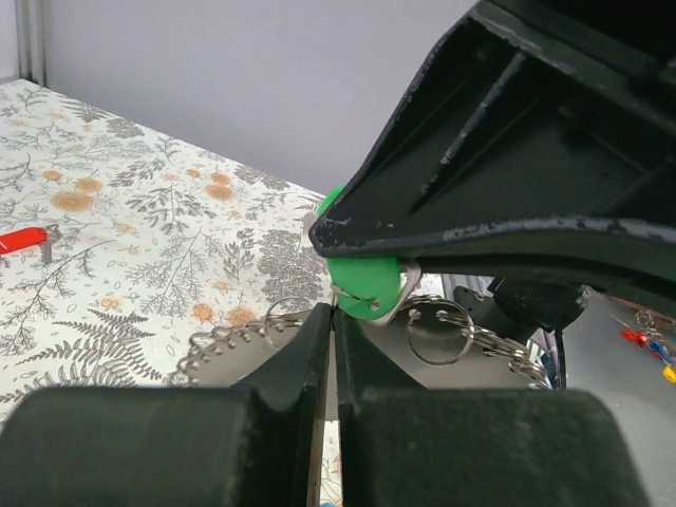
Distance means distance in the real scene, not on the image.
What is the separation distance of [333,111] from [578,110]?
2.090ft

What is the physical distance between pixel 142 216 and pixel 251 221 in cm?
13.5

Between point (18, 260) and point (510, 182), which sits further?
point (18, 260)

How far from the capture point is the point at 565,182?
92 mm

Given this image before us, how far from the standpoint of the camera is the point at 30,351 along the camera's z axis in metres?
0.308

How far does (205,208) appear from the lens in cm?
53.6

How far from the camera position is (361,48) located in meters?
0.630

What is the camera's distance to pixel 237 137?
0.720 meters

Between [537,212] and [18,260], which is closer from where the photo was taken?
[537,212]

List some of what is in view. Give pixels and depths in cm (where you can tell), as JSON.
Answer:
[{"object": "keyring", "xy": [436, 333]}, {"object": "green key", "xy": [367, 287], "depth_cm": 12.4}, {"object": "red key", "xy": [21, 241], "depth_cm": 38.2}]

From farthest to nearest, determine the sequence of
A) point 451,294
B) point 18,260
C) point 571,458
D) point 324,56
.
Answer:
point 324,56 > point 451,294 > point 18,260 > point 571,458

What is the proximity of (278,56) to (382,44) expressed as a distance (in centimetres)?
16.5

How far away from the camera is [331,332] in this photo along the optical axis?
4.89 inches

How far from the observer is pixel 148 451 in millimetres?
31

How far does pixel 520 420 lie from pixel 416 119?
10.2 cm

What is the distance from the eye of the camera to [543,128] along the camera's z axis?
98 mm

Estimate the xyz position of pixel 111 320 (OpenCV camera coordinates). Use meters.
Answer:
(-0.199, 0.054, 0.354)

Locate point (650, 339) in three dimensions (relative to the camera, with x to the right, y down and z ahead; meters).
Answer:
(0.510, 0.133, 0.669)
